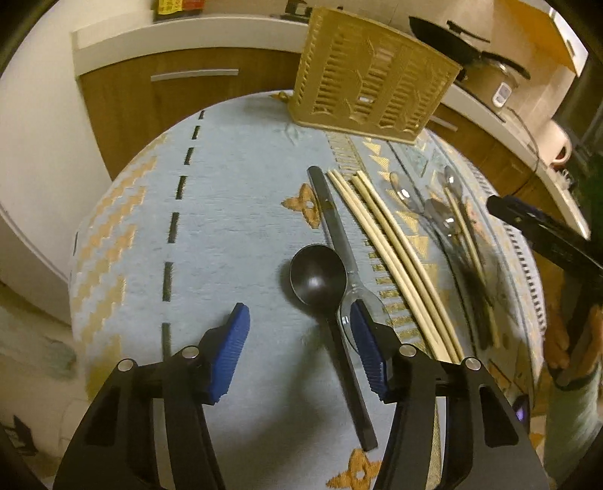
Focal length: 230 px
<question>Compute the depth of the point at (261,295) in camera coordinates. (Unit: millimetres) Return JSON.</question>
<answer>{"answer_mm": 140}</answer>
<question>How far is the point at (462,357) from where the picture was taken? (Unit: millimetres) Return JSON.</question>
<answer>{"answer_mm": 142}</answer>
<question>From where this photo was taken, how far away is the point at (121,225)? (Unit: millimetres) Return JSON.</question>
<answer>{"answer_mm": 139}</answer>
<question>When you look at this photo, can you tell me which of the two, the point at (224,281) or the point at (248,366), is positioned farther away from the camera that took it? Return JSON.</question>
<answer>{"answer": "point at (224,281)"}</answer>
